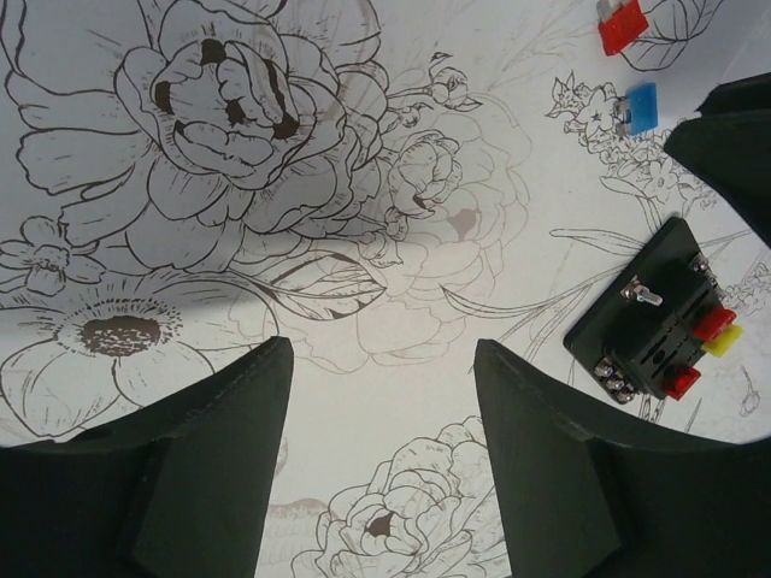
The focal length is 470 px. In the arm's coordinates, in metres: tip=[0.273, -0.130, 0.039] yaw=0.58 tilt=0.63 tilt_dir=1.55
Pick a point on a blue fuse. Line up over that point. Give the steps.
Blue fuse: pixel (635, 108)
Going straight down, the gripper lands at: (334, 307)
Gap right in the image ≈ 0.132 m
Gap up in the image ≈ 0.072 m
Image right, in the arm's axes = (cos(yaw), sin(yaw)) = (cos(0.58), sin(0.58)) = (0.836, 0.548)
Image up, in the arm's axes = (-sin(yaw), cos(yaw)) = (-0.548, 0.836)
Move = gap right * image right + gap up * image up = 0.132 * (0.836, 0.548) + 0.072 * (-0.548, 0.836) = (0.071, 0.133) m
Target = tip + move = (0.273, -0.130) + (0.071, 0.133) = (0.344, 0.003) m
Distance to move = sqrt(0.071^2 + 0.133^2) = 0.151 m
Lined up before the move (within 0.02 m)? 0.151 >= 0.02, so no
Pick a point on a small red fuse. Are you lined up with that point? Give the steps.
Small red fuse: pixel (687, 376)
Going straight down, the gripper lands at: (334, 307)
Gap right in the image ≈ 0.179 m
Gap up in the image ≈ -0.057 m
Image right, in the arm's axes = (cos(yaw), sin(yaw)) = (cos(0.58), sin(0.58)) = (0.836, 0.548)
Image up, in the arm's axes = (-sin(yaw), cos(yaw)) = (-0.548, 0.836)
Move = gap right * image right + gap up * image up = 0.179 * (0.836, 0.548) + (-0.057) * (-0.548, 0.836) = (0.181, 0.050) m
Target = tip + move = (0.273, -0.130) + (0.181, 0.050) = (0.454, -0.080) m
Distance to move = sqrt(0.181^2 + 0.050^2) = 0.188 m
Lined up (within 0.02 m)? 0.188 >= 0.02, so no
